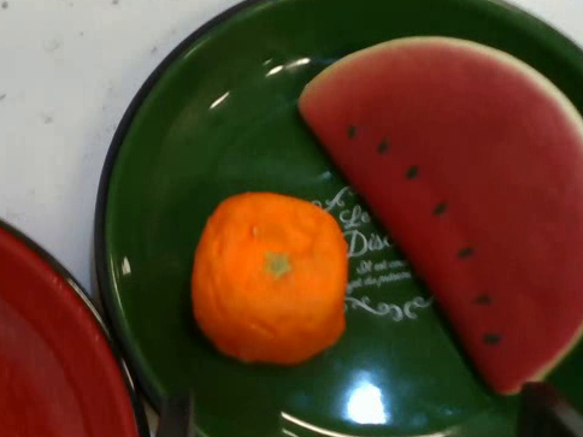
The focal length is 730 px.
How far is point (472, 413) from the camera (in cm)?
28.6
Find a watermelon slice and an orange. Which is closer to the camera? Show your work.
Watermelon slice: pixel (459, 196), depth ~ 28.5 cm
Orange: pixel (269, 277), depth ~ 25.5 cm
Compare the depths: 25.5 < 28.5
Answer: orange
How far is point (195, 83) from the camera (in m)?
0.314
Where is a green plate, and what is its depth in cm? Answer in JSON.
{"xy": [183, 125], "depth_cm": 31.5}
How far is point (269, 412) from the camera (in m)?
0.286
